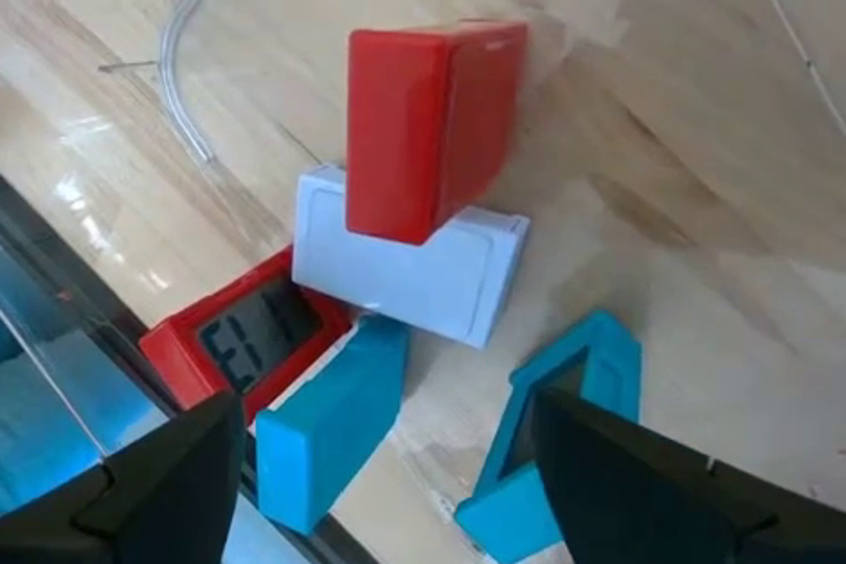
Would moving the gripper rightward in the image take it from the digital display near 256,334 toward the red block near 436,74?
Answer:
yes
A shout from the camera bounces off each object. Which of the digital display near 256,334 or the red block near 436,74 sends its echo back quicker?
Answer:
the red block
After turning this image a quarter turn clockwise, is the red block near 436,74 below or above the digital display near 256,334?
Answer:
below
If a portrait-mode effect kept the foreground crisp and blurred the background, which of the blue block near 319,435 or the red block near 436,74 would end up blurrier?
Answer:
the blue block
